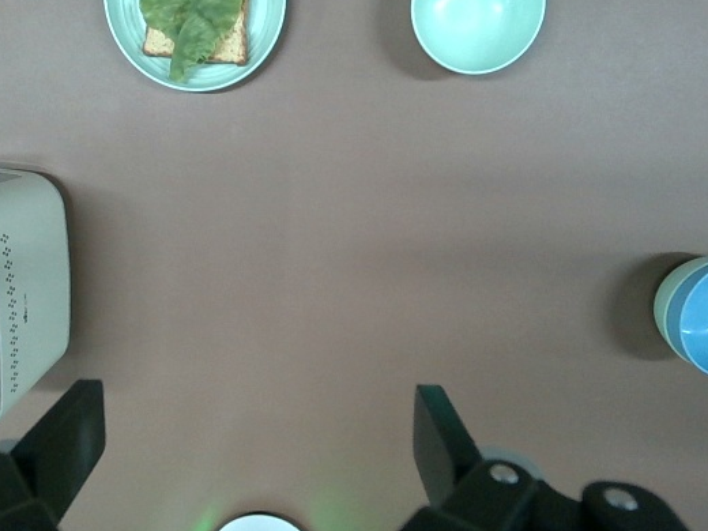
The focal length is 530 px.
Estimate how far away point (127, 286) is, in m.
0.664
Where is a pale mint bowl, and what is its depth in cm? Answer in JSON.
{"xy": [477, 3], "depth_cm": 57.0}
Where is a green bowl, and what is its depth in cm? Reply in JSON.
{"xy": [665, 305], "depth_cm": 59.1}
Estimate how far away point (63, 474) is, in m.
0.125
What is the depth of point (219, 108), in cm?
61.5
